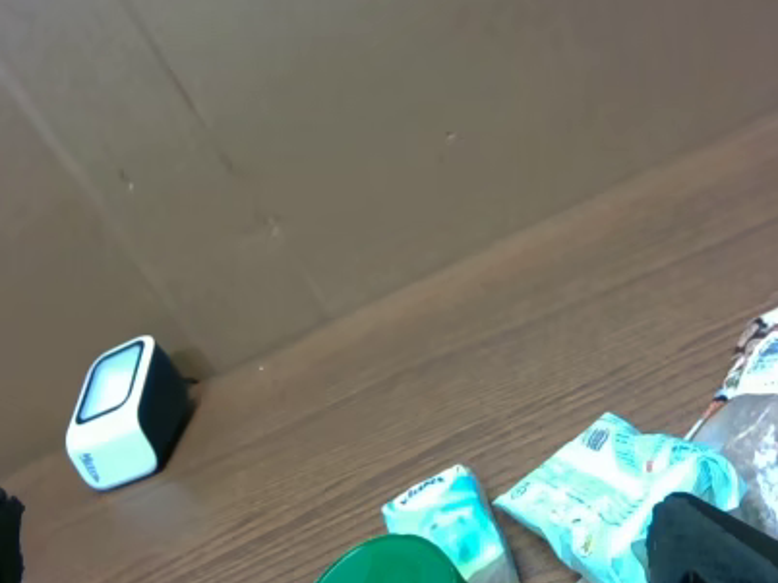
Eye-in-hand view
the white barcode scanner at pixel <130, 417> width	122 millimeters
camera range to the white barcode scanner at pixel <130, 417>	557 millimeters
